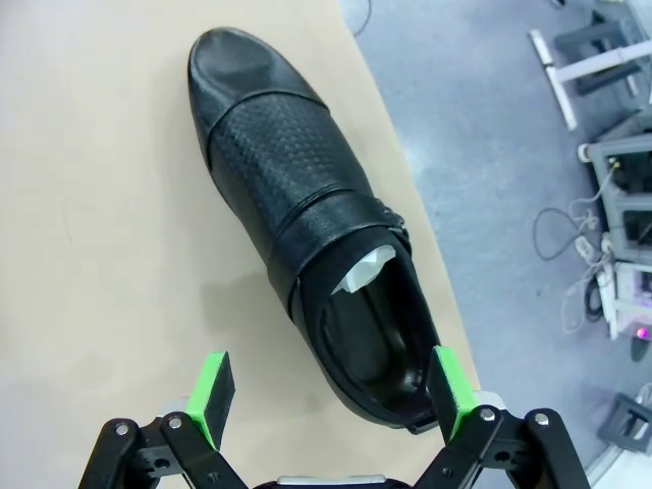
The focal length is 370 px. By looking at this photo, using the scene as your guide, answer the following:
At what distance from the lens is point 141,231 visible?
0.732 ft

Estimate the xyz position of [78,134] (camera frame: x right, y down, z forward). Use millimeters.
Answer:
(-168, -79, 204)

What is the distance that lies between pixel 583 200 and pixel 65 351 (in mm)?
1985

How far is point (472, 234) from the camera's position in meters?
1.336

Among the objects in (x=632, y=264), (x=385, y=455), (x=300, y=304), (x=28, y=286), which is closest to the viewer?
(x=300, y=304)

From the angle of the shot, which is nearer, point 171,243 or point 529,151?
point 171,243

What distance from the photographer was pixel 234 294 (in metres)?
0.244

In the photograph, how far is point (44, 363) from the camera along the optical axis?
207mm

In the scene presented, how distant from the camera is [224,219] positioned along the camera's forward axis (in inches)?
9.37

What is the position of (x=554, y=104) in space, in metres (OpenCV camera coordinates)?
(1.084, -0.699, 1.432)

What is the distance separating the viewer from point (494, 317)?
4.598 ft

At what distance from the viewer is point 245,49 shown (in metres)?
0.204

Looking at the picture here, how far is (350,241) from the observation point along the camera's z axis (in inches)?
6.41

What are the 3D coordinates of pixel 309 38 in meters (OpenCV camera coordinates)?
(-0.013, -0.157, 0.242)

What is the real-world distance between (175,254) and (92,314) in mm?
75

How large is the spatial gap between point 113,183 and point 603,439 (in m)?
2.797

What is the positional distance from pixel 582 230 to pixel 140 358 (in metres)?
1.918

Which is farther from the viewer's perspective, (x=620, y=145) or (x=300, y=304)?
(x=620, y=145)

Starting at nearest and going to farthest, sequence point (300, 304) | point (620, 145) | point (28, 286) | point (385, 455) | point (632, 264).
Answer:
1. point (300, 304)
2. point (28, 286)
3. point (385, 455)
4. point (620, 145)
5. point (632, 264)

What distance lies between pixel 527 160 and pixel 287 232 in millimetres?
1546

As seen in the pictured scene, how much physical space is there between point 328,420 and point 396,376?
77 mm

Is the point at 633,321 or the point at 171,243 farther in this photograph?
the point at 633,321

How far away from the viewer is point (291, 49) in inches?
9.42
